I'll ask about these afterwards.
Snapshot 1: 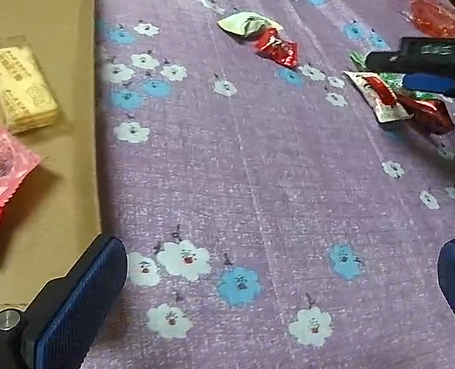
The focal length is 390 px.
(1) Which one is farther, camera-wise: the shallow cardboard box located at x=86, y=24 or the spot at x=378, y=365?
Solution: the shallow cardboard box located at x=86, y=24
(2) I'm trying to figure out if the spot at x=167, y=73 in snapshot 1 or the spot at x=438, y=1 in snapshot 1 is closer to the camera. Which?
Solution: the spot at x=167, y=73 in snapshot 1
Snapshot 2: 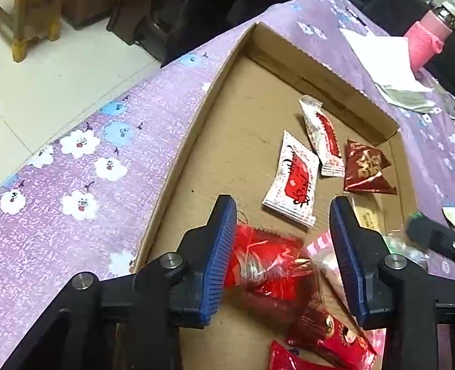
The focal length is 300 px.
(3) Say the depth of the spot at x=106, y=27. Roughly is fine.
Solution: ~1272mm
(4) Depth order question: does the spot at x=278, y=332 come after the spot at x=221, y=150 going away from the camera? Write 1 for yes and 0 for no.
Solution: 0
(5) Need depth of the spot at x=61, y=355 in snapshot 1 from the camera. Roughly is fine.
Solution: ~78mm
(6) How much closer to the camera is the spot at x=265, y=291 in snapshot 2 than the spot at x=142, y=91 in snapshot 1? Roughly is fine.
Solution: 120mm
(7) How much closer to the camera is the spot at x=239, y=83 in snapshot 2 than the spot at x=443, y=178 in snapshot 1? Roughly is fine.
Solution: 51mm
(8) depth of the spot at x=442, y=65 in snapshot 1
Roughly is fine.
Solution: ~222mm
